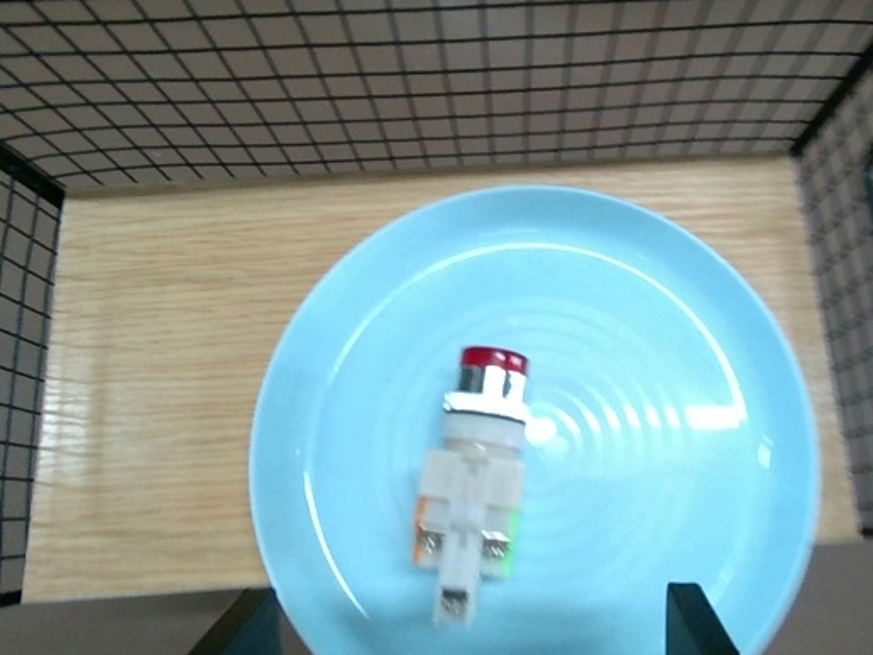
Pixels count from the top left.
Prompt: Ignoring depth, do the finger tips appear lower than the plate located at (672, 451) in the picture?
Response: yes

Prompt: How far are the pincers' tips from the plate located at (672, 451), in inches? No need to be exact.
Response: 4

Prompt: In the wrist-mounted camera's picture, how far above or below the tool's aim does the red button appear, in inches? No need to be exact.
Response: 2 up

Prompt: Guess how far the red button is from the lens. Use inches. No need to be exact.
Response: 9

